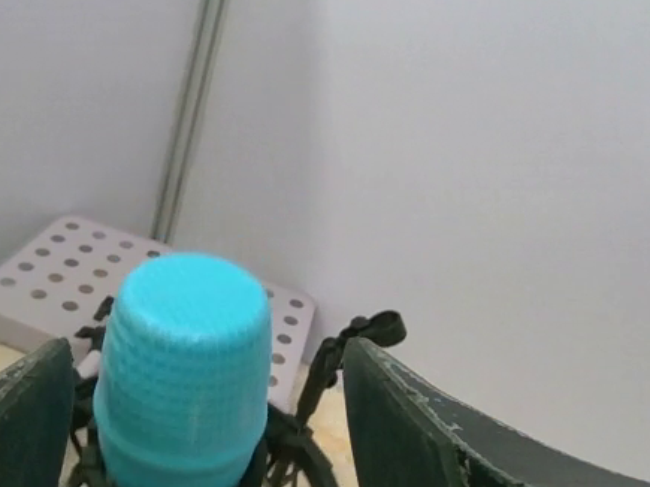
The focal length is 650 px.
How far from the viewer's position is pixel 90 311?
0.753 m

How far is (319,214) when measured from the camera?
898 millimetres

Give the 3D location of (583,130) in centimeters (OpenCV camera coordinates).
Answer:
(25.2, -11.1, 68.8)

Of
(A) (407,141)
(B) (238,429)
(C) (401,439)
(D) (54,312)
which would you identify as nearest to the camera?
(C) (401,439)

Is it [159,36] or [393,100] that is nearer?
[393,100]

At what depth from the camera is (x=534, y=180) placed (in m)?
0.721

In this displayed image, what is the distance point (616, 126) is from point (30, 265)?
68.2 cm

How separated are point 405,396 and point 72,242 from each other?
84.0 cm

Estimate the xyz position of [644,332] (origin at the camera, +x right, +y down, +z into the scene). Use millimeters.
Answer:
(306, 87, 675)

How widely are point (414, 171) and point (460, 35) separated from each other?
159 mm

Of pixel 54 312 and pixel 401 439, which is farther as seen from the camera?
pixel 54 312

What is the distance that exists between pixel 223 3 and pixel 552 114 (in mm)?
496

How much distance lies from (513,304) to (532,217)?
0.098m

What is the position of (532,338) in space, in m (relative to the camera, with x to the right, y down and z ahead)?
(0.222, 0.104, 0.742)

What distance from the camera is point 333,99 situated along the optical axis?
0.857 meters

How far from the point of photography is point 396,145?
813 millimetres

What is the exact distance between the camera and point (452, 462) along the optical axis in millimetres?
85

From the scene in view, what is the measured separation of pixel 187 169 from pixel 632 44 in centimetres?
64.1

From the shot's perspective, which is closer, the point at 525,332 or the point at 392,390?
the point at 392,390

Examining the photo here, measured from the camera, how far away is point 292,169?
36.07 inches

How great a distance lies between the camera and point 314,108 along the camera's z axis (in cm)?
87.9

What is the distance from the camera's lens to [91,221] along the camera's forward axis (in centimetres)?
92.6

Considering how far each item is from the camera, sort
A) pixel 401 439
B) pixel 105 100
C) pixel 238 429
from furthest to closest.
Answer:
pixel 105 100 > pixel 238 429 > pixel 401 439
